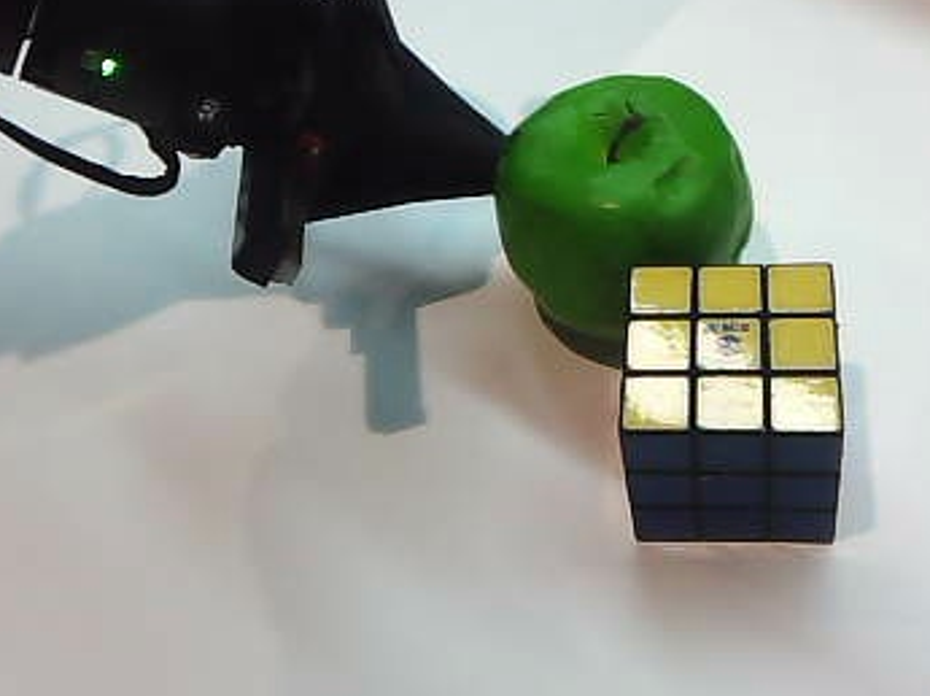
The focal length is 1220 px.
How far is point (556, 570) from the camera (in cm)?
35.7
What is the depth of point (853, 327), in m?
0.397
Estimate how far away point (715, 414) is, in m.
0.314
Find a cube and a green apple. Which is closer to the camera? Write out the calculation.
Cube: at (734, 403), depth ≈ 31.5 cm
Green apple: at (621, 174), depth ≈ 35.9 cm
Compare the depths: 31.5 < 35.9
Closer to the camera: cube
